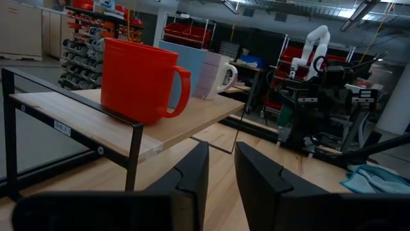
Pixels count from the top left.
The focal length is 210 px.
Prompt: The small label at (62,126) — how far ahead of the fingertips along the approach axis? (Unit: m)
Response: About 0.100 m.

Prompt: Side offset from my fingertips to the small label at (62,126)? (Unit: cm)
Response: For the small label at (62,126): 16.0 cm left.

